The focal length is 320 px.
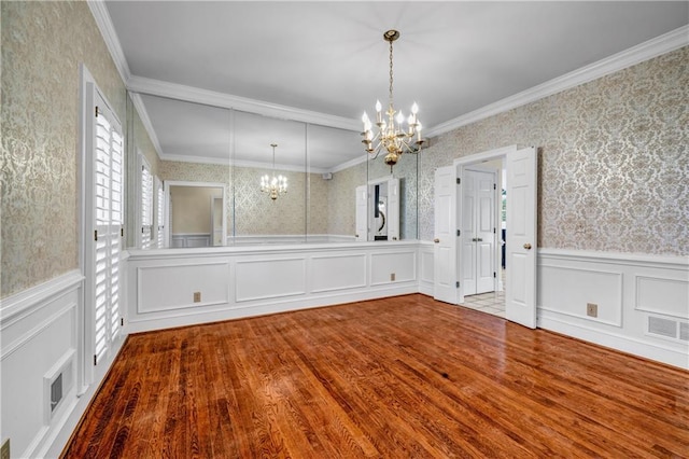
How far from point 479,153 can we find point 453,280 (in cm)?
187

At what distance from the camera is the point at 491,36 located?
272cm

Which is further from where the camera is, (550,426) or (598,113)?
(598,113)

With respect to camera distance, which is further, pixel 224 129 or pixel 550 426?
pixel 224 129

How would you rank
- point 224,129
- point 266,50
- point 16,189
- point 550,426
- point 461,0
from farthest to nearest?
point 224,129 > point 266,50 > point 461,0 > point 550,426 > point 16,189

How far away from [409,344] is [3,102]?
3216 millimetres

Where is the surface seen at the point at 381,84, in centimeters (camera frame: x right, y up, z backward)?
(42, 164, -361)

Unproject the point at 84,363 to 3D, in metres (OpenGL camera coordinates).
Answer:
(-1.66, -0.86, -2.03)

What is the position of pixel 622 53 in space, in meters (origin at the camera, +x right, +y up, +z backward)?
(2.61, 1.65, -2.98)

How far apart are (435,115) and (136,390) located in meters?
4.63

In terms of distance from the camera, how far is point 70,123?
1877mm

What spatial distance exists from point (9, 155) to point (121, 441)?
5.04 feet

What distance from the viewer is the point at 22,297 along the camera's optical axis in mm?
1338

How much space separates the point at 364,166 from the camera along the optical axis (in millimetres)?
5125

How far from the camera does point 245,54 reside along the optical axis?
2.99 meters

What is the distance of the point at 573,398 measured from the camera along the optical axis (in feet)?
7.22

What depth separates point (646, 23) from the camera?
2.57 m

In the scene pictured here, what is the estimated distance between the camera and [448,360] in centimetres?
280

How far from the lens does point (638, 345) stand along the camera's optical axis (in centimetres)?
293

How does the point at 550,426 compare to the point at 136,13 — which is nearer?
the point at 550,426

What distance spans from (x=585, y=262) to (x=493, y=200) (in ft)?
7.77

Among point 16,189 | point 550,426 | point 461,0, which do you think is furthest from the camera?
point 461,0

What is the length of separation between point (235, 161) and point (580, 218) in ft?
13.3
